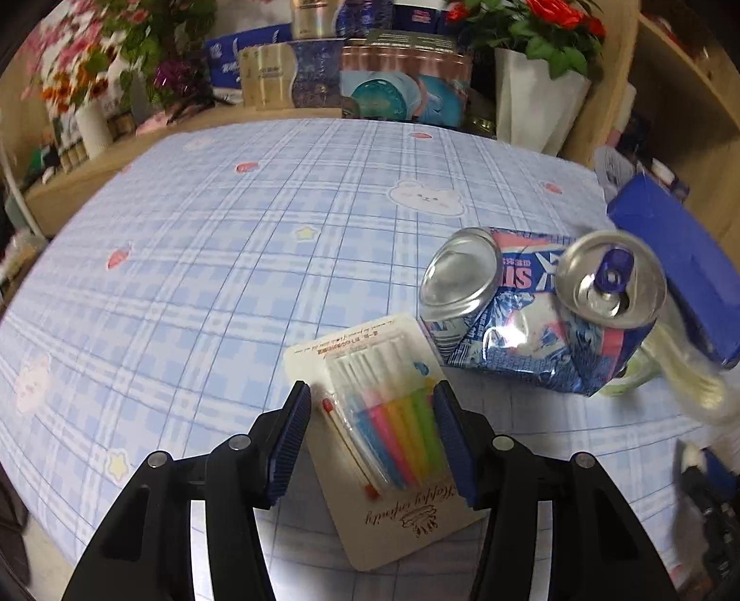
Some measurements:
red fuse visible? No
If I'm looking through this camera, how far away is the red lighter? Not found
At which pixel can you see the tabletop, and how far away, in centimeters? (220,261), 18.0 centimetres
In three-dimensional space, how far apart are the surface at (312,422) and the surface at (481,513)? 8.5 centimetres
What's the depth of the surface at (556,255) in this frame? 12.9 centimetres
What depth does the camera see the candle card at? 11.1 centimetres
